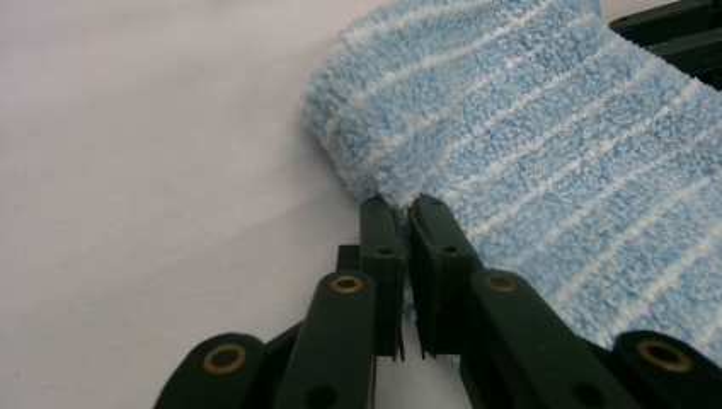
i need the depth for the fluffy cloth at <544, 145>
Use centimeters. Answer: approx. 12.5 cm
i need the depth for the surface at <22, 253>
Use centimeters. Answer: approx. 9.2 cm
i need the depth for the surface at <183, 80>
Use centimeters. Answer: approx. 12.3 cm
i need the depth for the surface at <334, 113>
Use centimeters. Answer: approx. 10.0 cm
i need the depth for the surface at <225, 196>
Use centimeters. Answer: approx. 11.1 cm
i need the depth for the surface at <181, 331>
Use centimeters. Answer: approx. 9.4 cm
